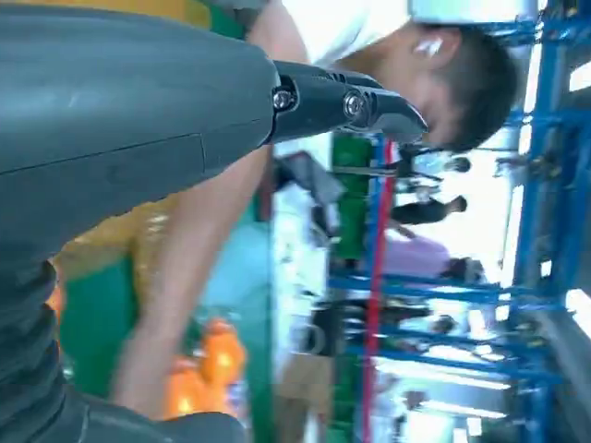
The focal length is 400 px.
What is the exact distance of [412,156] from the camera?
3205 millimetres

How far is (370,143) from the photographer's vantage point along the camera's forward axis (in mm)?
2176

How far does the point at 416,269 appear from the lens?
2.38 m

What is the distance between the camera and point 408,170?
319.9 centimetres

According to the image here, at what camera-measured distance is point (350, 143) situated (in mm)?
2193
